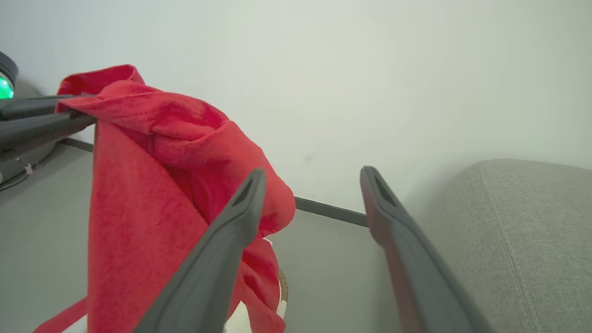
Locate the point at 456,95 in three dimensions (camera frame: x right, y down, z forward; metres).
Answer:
(0.262, -0.116, 0.378)

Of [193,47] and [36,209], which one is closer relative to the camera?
[193,47]

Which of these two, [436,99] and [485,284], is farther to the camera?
[436,99]

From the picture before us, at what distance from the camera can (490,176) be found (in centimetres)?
32.4

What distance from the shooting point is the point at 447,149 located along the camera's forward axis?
0.438 metres

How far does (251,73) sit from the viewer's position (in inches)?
19.57

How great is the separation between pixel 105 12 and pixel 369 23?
598mm

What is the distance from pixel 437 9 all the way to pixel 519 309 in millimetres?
371

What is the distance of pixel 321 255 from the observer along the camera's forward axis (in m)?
0.596

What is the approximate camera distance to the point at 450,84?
0.373m

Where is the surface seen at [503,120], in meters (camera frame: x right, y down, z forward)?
(0.339, -0.075, 0.372)

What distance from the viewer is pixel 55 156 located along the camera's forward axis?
3.169ft

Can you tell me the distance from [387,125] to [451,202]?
17.6cm

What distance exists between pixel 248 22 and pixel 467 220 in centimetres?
47.8

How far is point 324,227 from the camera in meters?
0.663

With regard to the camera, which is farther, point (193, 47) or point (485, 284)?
point (193, 47)

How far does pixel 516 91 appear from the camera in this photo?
34.2 cm

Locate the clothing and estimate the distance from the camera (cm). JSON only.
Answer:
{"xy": [151, 177], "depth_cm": 15.2}
